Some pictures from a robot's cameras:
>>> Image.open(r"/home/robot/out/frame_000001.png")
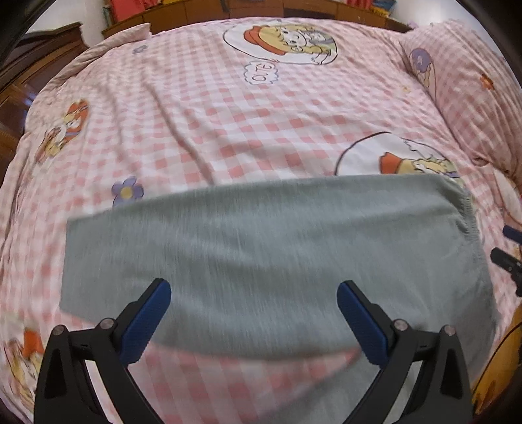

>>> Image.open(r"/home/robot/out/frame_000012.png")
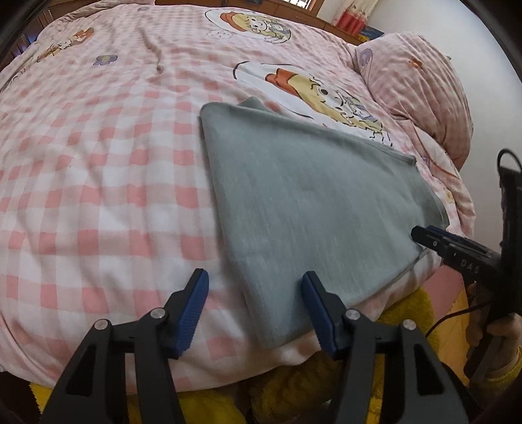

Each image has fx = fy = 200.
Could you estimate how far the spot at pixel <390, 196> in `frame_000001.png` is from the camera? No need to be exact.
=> Approximately 22 centimeters
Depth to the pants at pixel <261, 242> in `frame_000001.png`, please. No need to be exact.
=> Approximately 19 centimeters
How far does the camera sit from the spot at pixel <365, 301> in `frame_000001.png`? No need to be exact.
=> Approximately 8 centimeters
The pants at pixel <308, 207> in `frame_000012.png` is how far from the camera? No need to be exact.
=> Approximately 15 centimeters
